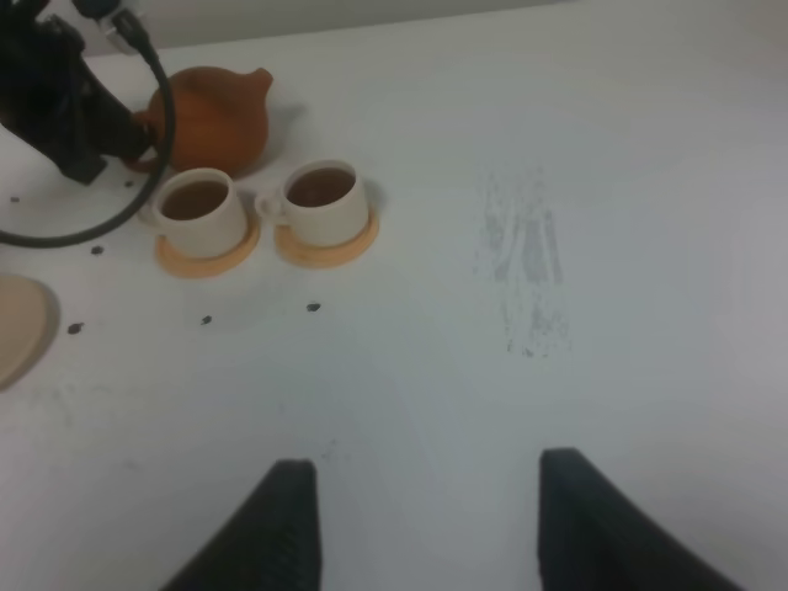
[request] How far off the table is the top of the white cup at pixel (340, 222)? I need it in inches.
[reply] approx. 1.5 inches
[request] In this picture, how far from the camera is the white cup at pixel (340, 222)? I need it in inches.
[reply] approx. 19.2 inches
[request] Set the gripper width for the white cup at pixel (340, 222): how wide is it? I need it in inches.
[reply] approx. 2.3 inches
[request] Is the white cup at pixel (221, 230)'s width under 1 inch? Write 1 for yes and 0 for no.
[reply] 0
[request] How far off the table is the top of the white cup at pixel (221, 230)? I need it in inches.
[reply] approx. 1.6 inches
